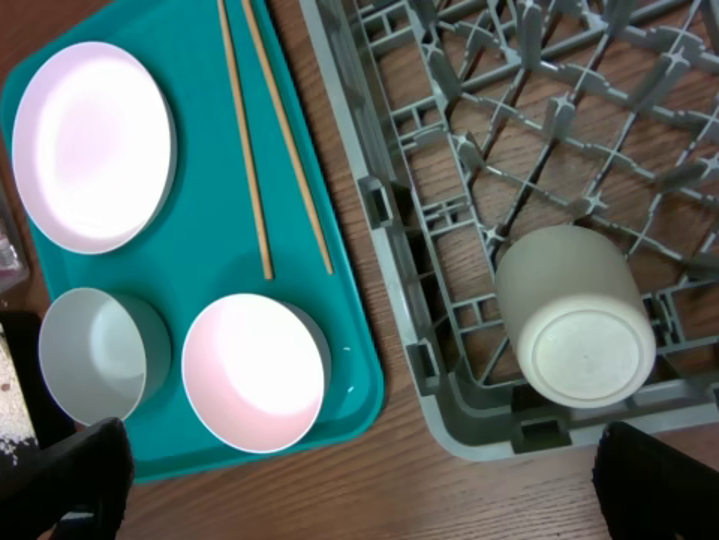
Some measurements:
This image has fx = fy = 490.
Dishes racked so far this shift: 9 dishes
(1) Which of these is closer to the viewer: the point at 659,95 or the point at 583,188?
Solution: The point at 659,95 is nearer.
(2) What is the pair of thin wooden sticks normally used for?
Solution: Picking up food to eat
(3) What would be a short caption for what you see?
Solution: Dishes on a teal tray beside a grey dish rack
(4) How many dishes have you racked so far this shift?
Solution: 9 dishes
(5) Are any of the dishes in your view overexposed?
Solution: Yes, some interiors look washed out.
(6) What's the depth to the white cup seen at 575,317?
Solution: Around 8.0 inches.
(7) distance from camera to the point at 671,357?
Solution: Roughly 11.8 inches from the viewpoint.
